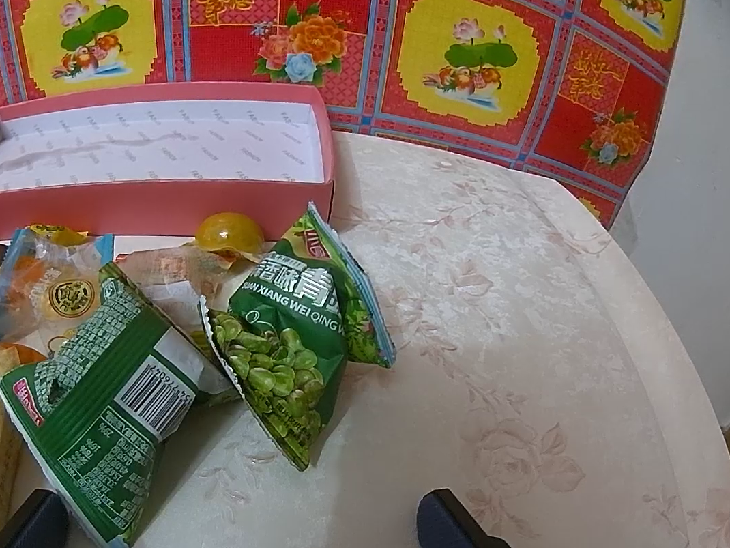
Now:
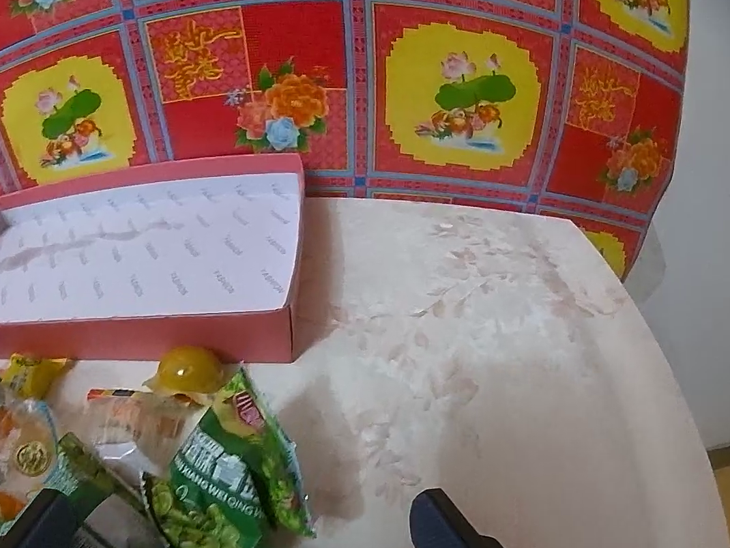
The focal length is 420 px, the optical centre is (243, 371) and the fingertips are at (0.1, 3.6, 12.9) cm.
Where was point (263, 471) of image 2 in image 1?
[344, 290]
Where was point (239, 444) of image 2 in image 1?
[318, 263]
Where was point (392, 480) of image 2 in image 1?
[433, 344]
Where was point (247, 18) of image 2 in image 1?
out of view
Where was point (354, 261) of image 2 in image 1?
[367, 179]
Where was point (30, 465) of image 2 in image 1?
[68, 303]
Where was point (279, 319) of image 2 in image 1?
[323, 192]
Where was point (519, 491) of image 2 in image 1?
[543, 368]
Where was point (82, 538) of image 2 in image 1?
[152, 369]
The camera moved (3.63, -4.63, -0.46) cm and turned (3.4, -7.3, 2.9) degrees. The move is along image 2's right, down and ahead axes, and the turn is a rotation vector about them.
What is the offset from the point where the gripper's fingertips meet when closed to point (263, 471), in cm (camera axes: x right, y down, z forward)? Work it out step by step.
In image 1: (344, 290)
Lens distortion: small
With the camera's turn undone = (344, 290) rotated by (-3.4, 7.3, -2.9) degrees = (398, 306)
Shift in y = 306 − 471 = -165 px
Pixels from centre = 306 − 371 = -65 px
Depth = (focal length × move down − pixels from centre × move ahead) / shift = (420 × (-4.63) − (-65) × (-0.46)) / (-165) = (-1944.6 − 29.9) / (-165) = -1974.5 / (-165) = 12.0 cm
Right of the camera = (x − centre x) × depth / focal length = (263 − 243) × 12.0 / 420 = 0.6 cm
Down from the camera = (y − centre y) × depth / focal length = (471 − 371) × 12.0 / 420 = 2.9 cm
From the fingertips = (right, down, depth) − fingertips = (0.6, 2.9, 12.0) − (0.1, 3.6, 12.9) = (0.5, -0.7, -0.9) cm
If I closed now, would that point be between the fingertips? yes
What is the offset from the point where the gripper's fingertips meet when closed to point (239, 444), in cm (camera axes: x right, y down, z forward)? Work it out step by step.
In image 1: (318, 263)
Lens distortion: small
With the camera's turn undone = (318, 263) rotated by (-3.4, 7.3, -2.9) degrees = (368, 281)
Shift in y = 281 − 444 = -163 px
Pixels from centre = 281 − 371 = -90 px
Depth = (focal length × move down − pixels from centre × move ahead) / shift = (420 × (-4.63) − (-90) × (-0.46)) / (-163) = (-1944.6 − 41.4) / (-163) = -1986 / (-163) = 12.2 cm
Right of the camera = (x − centre x) × depth / focal length = (239 − 243) × 12.2 / 420 = -0.1 cm
Down from the camera = (y − centre y) × depth / focal length = (444 − 371) × 12.2 / 420 = 2.1 cm
From the fingertips = (right, down, depth) − fingertips = (-0.1, 2.1, 12.2) − (0.1, 3.6, 12.9) = (-0.2, -1.5, -0.7) cm
If I closed now, would that point be between the fingertips? maybe
